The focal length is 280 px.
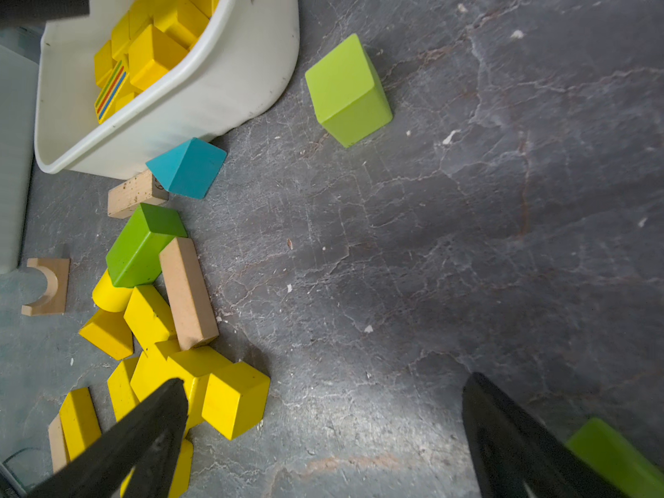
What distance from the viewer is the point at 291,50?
0.16 m

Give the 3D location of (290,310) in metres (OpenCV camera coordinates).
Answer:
(-0.026, 0.034, 0.168)

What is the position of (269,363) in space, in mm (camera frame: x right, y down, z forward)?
(-39, 66, 173)

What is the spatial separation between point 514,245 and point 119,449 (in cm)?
14.5

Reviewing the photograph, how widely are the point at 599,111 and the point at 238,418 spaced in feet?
0.69

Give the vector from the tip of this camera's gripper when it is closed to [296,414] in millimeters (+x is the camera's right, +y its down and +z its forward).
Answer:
(-17, 40, 65)

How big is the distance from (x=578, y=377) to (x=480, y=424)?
47mm

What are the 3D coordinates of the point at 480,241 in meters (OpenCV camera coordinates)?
(0.065, -0.003, 0.125)

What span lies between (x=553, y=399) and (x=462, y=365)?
3.1 centimetres

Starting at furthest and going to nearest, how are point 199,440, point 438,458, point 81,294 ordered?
1. point 81,294
2. point 199,440
3. point 438,458

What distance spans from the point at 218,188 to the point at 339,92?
4.77 inches

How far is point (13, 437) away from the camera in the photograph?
35.7cm

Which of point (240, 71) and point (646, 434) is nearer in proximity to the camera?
point (646, 434)

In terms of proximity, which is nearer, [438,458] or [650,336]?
[650,336]

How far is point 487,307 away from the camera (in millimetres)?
122

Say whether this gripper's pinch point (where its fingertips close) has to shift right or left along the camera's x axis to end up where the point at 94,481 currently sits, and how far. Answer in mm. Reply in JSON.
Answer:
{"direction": "left", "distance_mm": 48}

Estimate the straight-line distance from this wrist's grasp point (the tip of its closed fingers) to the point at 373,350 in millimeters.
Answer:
52

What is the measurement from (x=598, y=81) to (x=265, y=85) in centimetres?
15.5

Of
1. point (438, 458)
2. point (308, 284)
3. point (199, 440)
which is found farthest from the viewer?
point (199, 440)

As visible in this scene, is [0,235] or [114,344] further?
[0,235]

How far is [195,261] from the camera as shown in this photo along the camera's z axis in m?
0.21

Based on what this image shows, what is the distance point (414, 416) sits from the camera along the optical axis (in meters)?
0.13

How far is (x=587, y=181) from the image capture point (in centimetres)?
11.0

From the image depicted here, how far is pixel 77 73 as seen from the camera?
25.5 centimetres

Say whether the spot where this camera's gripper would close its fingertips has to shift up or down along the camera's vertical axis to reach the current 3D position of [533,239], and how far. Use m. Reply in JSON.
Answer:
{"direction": "up", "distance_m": 0.052}

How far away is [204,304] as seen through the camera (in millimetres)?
195

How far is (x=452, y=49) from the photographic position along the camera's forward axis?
136mm
